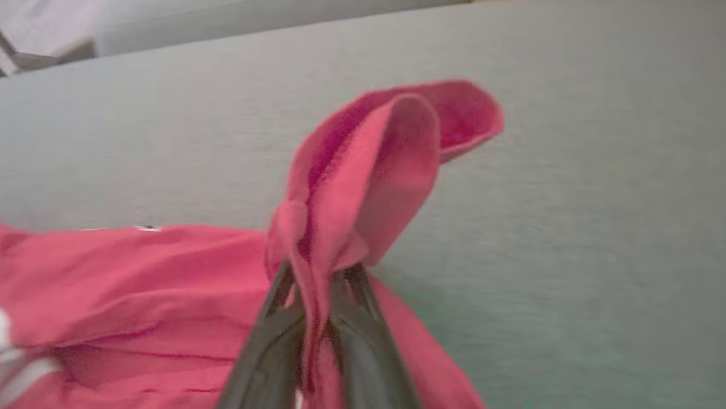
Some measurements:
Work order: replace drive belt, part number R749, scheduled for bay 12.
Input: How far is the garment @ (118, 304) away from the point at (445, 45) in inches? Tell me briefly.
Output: The garment @ (118, 304) and the point at (445, 45) are 11.9 inches apart.
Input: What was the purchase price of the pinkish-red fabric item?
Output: The photo cannot tell.
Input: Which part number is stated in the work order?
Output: R749
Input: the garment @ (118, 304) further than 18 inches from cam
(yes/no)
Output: No.
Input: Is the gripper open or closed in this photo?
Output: Closed, pinching the fabric.
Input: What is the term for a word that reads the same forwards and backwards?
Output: A palindrome.
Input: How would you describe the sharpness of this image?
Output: The image is rather soft, with blurred detail in places.
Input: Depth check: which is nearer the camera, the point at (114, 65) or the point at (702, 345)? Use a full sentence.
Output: Of the point at (114, 65) and the point at (702, 345), the one in front from the camera's view is the point at (702, 345).
